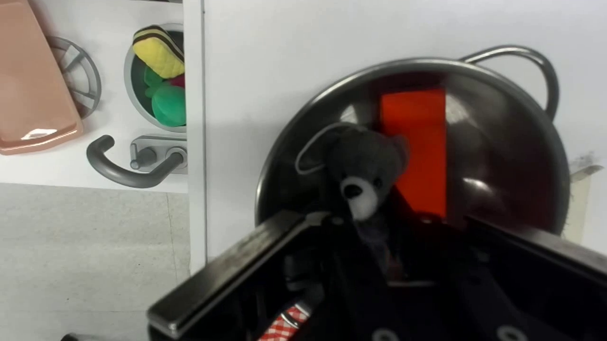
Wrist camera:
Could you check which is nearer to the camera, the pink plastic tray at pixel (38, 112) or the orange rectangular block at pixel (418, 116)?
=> orange rectangular block
